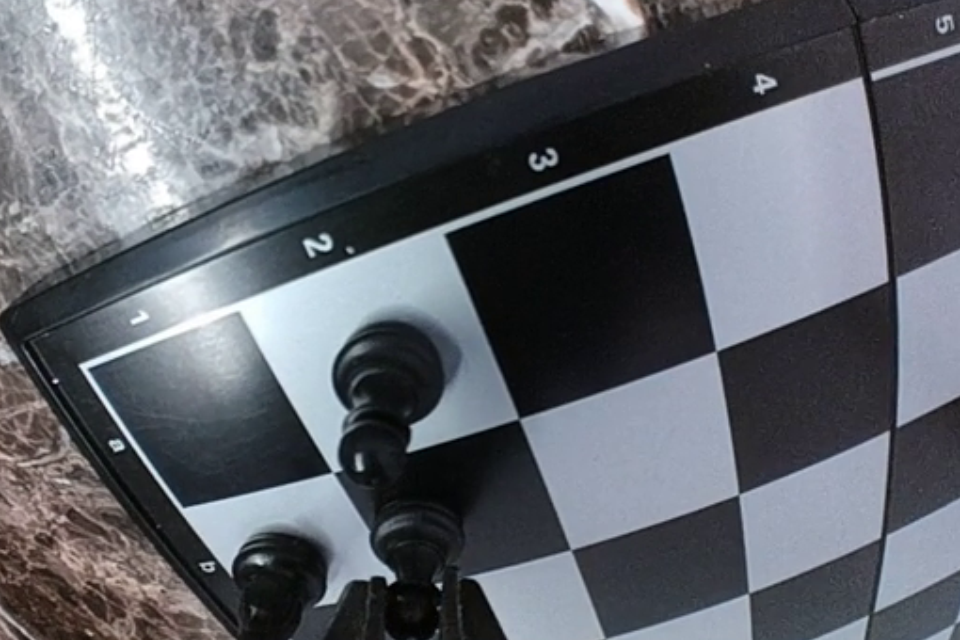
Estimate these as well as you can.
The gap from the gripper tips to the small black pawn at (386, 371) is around 4.0 centimeters.
